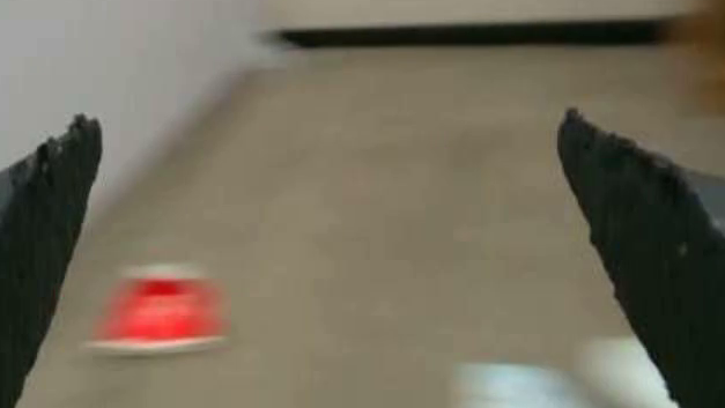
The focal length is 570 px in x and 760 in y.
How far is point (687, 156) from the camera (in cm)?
100.0
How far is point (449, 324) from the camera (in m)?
0.798
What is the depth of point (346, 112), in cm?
138.0
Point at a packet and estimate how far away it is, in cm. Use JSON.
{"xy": [161, 310], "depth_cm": 87.9}
